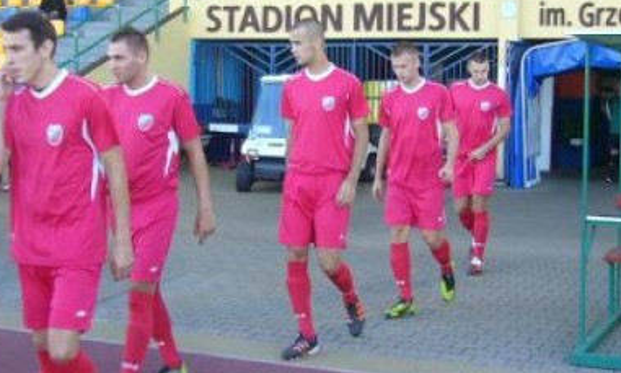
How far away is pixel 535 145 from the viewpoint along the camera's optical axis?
20.5 m

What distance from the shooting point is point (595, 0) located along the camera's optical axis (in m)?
19.5

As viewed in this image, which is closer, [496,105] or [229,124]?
[496,105]

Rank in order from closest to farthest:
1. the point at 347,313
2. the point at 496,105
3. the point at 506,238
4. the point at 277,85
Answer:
the point at 347,313, the point at 496,105, the point at 506,238, the point at 277,85

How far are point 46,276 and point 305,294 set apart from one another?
7.99 ft

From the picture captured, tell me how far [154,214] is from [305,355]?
5.76 ft

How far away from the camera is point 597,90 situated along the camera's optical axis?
76.0 feet

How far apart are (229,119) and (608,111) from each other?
26.5ft

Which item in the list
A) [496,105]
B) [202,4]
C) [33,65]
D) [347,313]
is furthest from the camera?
[202,4]

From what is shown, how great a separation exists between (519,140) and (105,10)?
10.1m

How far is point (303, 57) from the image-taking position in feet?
22.8

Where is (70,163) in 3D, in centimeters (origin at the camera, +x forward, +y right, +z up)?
(484, -107, 10)

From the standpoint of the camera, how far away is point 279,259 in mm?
11490

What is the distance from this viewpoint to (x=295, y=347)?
23.4ft

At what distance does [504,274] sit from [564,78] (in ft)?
48.0

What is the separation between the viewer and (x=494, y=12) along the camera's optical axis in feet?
65.4

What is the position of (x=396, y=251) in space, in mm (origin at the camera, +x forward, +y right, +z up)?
(8412, 672, -506)

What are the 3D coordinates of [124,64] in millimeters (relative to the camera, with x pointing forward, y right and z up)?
(5981, -1030, 678)

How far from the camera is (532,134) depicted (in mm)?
20225

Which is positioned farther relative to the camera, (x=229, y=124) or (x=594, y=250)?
(x=229, y=124)

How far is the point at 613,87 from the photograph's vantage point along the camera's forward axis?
22395 mm

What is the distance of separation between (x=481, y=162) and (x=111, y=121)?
20.0 feet

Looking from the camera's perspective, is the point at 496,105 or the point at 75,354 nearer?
the point at 75,354
